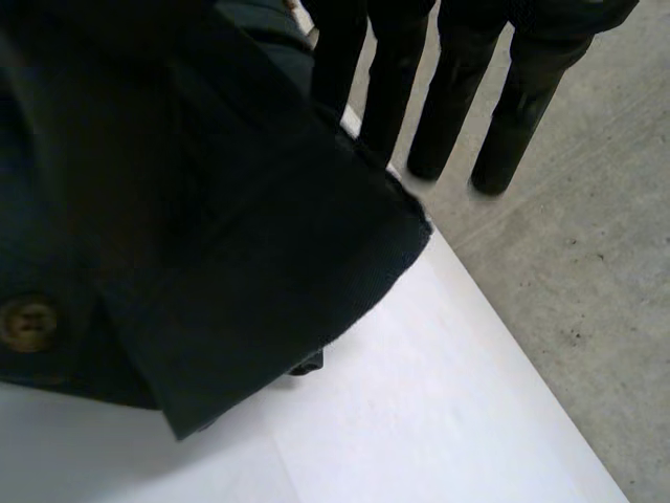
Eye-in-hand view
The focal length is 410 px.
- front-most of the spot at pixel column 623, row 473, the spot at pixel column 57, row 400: spot at pixel column 57, row 400
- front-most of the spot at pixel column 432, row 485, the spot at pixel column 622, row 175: spot at pixel column 432, row 485
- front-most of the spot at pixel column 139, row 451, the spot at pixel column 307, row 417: spot at pixel column 139, row 451
